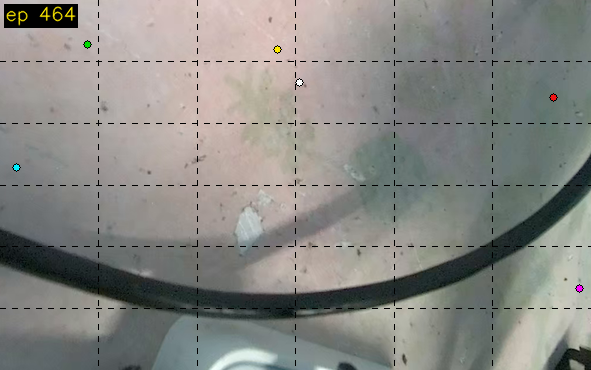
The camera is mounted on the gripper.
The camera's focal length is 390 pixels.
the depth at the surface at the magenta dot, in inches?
11.4 in.
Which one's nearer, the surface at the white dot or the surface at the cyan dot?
The surface at the cyan dot.
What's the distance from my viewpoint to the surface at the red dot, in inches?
9.1 in.
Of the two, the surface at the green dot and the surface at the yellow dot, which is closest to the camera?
The surface at the green dot.
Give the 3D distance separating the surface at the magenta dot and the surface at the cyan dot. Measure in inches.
12.8 in.
